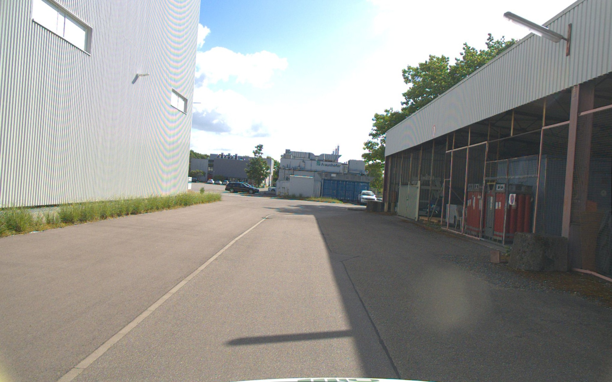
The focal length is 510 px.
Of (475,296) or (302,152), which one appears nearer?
(475,296)

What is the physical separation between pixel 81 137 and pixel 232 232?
25.4ft

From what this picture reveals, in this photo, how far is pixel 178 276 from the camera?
27.8 feet

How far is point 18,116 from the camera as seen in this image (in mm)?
15138

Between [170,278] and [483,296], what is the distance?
488cm

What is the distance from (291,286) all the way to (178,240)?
5.75m

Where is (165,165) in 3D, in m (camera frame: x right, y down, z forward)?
(-8.88, -1.33, 31.49)

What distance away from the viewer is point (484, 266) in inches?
433

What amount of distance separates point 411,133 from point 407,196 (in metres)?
3.77

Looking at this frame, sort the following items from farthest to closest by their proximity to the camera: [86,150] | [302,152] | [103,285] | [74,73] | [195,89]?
1. [302,152]
2. [195,89]
3. [86,150]
4. [74,73]
5. [103,285]

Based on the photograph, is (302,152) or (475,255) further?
(302,152)

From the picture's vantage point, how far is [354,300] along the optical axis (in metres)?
7.17

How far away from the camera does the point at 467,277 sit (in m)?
9.71

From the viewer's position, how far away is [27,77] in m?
15.5

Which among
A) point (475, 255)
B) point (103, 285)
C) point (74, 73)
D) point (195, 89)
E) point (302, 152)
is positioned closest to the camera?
point (103, 285)

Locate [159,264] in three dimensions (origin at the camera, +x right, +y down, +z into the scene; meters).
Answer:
(-2.74, 1.32, 9.30)

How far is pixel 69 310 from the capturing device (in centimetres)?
584

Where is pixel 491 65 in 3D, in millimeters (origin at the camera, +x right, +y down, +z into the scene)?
(5802, -3766, 16572)

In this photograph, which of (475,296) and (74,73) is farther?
(74,73)

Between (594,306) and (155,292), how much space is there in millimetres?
6362

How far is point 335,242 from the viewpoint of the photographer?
47.8 ft

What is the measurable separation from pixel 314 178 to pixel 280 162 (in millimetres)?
5251

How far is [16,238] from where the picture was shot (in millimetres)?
10562
